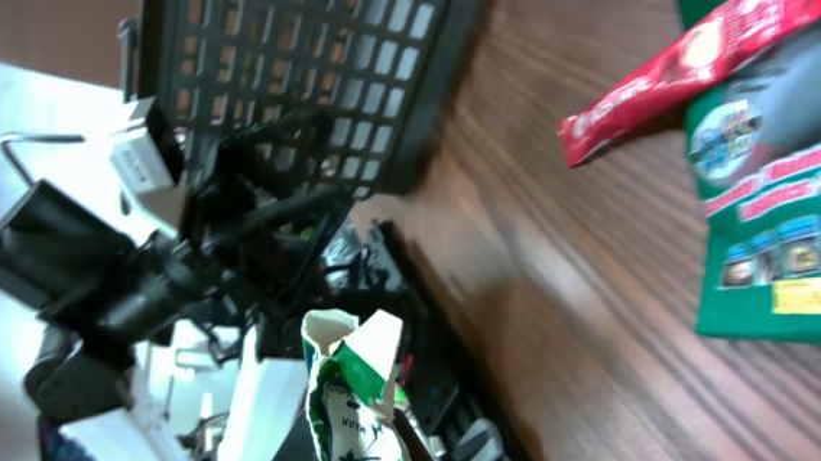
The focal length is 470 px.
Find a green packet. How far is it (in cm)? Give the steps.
Position in the image: (752, 125)
Edge pixels: (752, 61), (752, 337)
Apparent size = 337 - 61 = 276 px
Real size ≈ 11.2 cm
Distance from the camera = focal length · real size / apparent size = 470 · 11.2 / 276 = 19.1 cm
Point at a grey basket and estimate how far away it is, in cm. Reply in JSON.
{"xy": [247, 59], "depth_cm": 37.2}
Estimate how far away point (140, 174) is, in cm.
25.7
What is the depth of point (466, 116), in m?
0.42
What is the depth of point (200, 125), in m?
0.39
